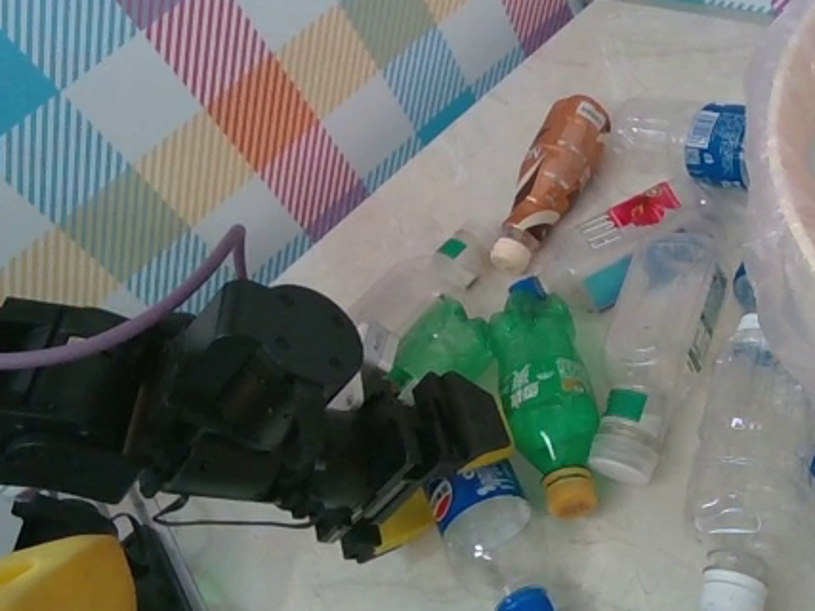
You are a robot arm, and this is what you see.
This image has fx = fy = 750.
The approach-axis offset between the TCP and the pale plastic bottle at <754, 436> is 26.5 cm.
From the fingertips, the distance to the green bottle at <546, 398> comes to 38.3 cm.
Compared with the jaws, the pale plastic bottle at <754, 436> is off to the right.
